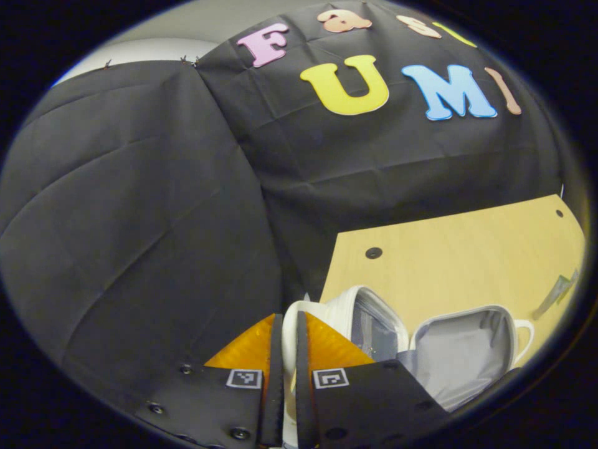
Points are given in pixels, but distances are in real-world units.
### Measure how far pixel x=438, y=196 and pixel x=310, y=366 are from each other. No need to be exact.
Somewhere around 98 cm.

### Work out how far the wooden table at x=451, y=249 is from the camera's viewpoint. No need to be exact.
Around 49 cm.

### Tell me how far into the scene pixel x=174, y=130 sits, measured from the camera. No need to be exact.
That's 62 cm.

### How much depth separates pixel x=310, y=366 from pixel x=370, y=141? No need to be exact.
By about 72 cm.

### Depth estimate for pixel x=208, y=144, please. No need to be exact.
I'd estimate 81 cm.

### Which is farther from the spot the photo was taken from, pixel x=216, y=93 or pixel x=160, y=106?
The more distant is pixel x=216, y=93.

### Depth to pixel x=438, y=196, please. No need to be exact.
Pixel x=438, y=196 sits about 76 cm away.

